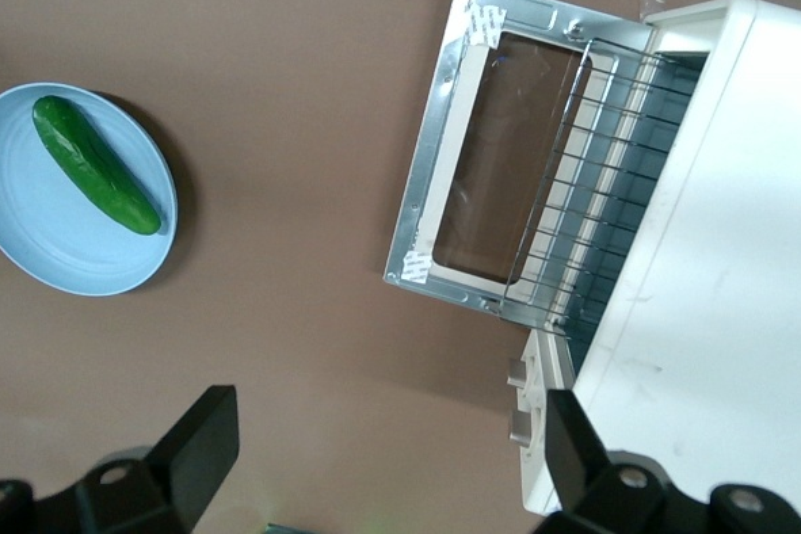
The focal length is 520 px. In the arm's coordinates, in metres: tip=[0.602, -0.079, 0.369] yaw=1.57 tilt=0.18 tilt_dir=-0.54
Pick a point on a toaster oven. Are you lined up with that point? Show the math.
Toaster oven: pixel (632, 189)
Going straight down, the gripper lands at: (458, 165)
Offset right in the picture ≈ 0.150 m
Offset up in the picture ≈ -0.017 m
Picture right, in the arm's axes = (cos(yaw), sin(yaw)) = (cos(1.57), sin(1.57)) = (0.001, 1.000)
Picture up, in the arm's axes = (-sin(yaw), cos(yaw)) = (-1.000, 0.001)
Move = offset right · picture right + offset up · picture up = 0.150 · (0.001, 1.000) + (-0.017) · (-1.000, 0.001) = (0.017, 0.150) m
New position = tip + move = (0.602, -0.079) + (0.017, 0.150) = (0.619, 0.071) m
Length of the move = √(0.017² + 0.150²) = 0.151 m
Lined up (within 0.02 m)? 0.151 ≥ 0.02, so no
